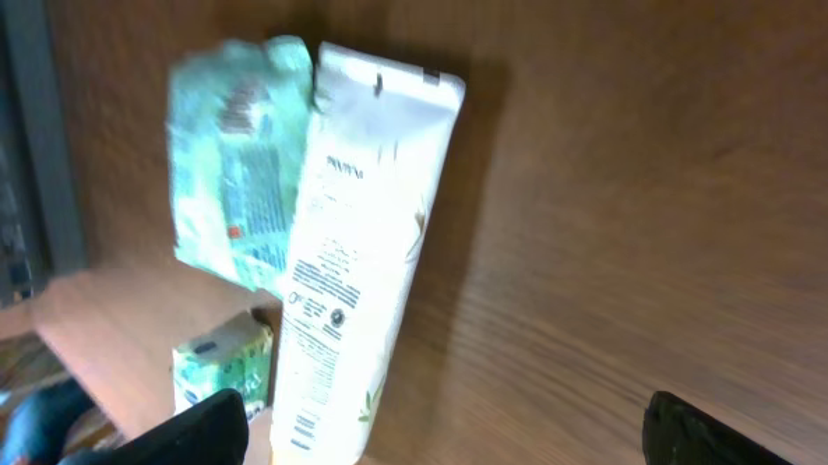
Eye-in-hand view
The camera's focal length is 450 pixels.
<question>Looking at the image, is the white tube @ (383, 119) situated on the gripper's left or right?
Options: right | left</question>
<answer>left</answer>
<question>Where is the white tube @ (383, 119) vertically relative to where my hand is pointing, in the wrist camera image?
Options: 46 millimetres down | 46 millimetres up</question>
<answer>46 millimetres up</answer>
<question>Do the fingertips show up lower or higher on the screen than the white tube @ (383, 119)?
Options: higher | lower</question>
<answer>lower</answer>
